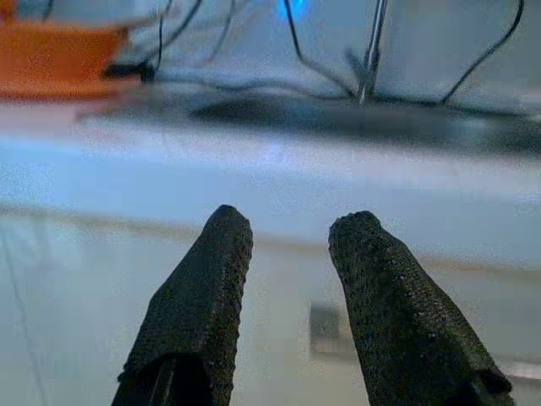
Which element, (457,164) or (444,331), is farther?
(457,164)

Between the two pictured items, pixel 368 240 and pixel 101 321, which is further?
pixel 101 321

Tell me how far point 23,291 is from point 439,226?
0.861ft

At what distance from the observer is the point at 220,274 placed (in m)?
0.070

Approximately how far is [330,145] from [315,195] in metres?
0.068

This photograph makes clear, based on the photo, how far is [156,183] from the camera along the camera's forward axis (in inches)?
6.67

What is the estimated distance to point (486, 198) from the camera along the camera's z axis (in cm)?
15.4

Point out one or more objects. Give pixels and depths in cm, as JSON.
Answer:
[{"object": "sink", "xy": [293, 228], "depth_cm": 16.6}]

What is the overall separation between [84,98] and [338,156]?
0.909ft

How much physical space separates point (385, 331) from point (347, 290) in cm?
2.4

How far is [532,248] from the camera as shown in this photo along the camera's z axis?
0.515ft

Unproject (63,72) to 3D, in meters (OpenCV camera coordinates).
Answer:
(-0.205, -0.125, 0.334)

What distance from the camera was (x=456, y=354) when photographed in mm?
58

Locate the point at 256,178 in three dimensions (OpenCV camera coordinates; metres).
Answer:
(-0.007, -0.010, 0.163)

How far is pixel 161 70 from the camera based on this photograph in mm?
659

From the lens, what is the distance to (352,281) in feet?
0.296

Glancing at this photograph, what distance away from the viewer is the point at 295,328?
201mm

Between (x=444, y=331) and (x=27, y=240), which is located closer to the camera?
(x=444, y=331)
